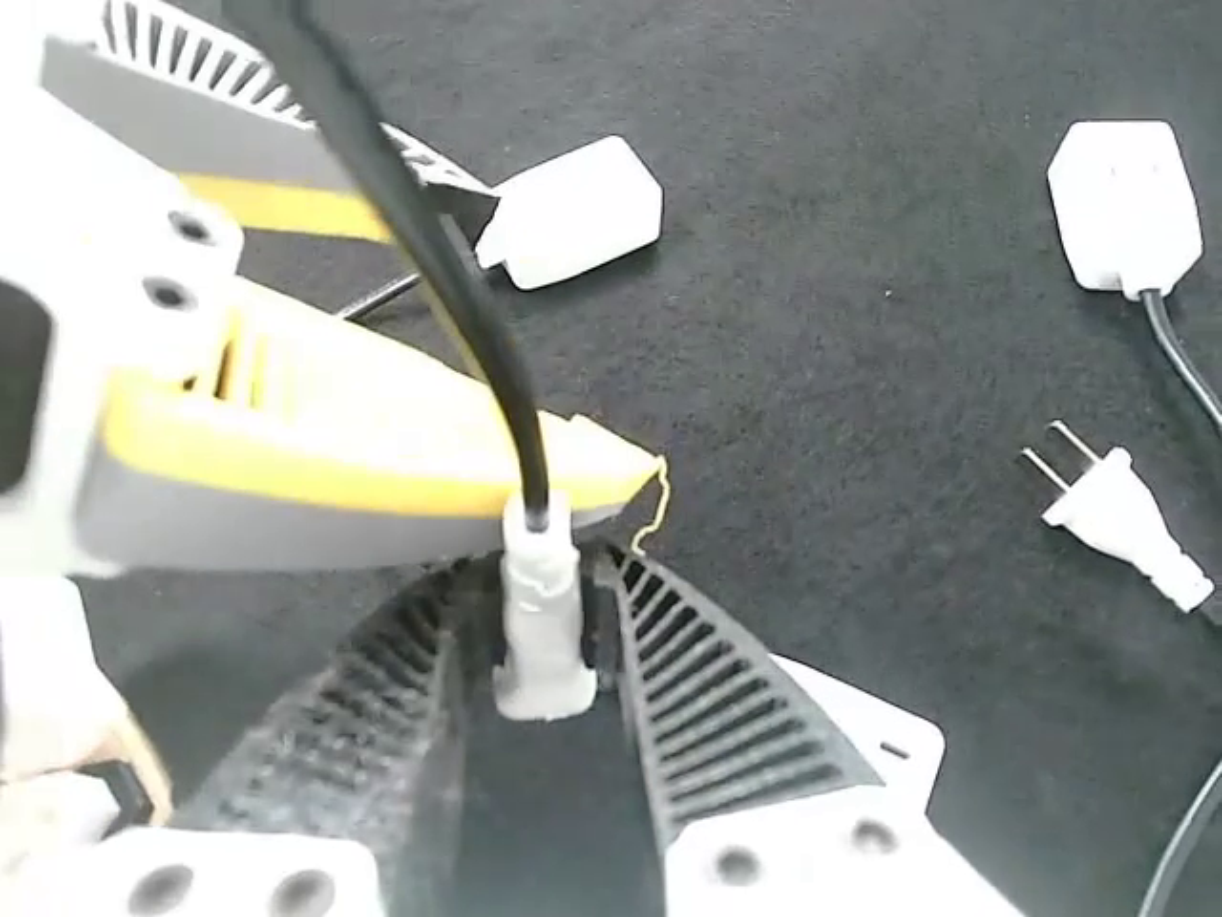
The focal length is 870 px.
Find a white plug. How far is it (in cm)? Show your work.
Location: (545, 679)
Edge pixels: (503, 605), (581, 605)
Apparent size = 581 - 503 = 78 px
True size ≈ 1.0 cm
Depth = focal length · true size / apparent size = 870 · 1.0 / 78 = 11.2 cm
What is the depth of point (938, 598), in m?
0.209
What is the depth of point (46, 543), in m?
0.075
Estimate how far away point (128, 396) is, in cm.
7.1
